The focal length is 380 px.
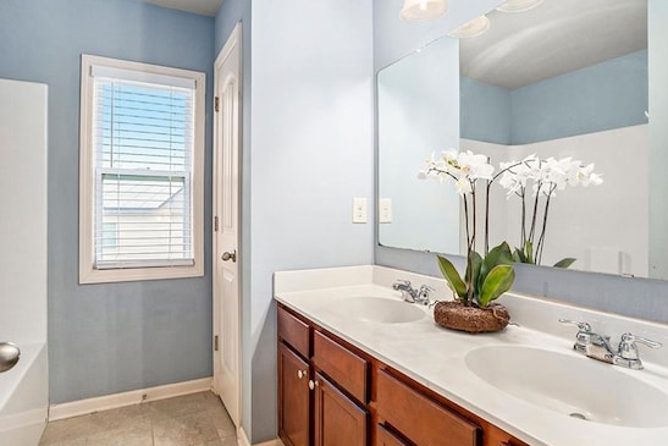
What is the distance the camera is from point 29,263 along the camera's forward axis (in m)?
2.08

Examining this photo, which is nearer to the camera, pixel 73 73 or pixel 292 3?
pixel 292 3

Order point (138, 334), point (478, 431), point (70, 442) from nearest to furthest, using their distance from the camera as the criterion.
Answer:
1. point (478, 431)
2. point (70, 442)
3. point (138, 334)

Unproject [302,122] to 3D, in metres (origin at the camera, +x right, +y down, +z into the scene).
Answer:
(-0.16, -0.50, 1.90)

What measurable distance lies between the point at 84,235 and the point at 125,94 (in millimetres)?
914

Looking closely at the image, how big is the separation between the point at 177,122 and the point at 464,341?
7.32 feet

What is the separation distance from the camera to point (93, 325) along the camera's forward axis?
2.33 metres

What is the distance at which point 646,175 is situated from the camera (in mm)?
1056

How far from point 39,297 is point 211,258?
969 millimetres

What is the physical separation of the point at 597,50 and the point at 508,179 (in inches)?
18.1

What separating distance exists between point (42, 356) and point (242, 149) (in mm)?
1604

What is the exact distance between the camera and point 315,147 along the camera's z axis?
1.93 meters

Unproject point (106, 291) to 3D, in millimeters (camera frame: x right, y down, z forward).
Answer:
(-1413, 423, 2361)

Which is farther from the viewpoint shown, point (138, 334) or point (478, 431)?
point (138, 334)

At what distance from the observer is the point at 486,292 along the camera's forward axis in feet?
4.20

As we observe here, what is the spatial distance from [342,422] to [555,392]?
0.65 m

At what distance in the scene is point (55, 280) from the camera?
2.23 metres

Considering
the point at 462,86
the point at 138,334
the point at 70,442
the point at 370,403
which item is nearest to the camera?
the point at 370,403

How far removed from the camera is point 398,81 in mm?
1923

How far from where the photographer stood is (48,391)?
2.21 m

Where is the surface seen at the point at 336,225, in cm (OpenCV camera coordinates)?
(1, 1, 200)

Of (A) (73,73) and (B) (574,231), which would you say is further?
(A) (73,73)

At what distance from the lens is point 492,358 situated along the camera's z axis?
3.72 ft
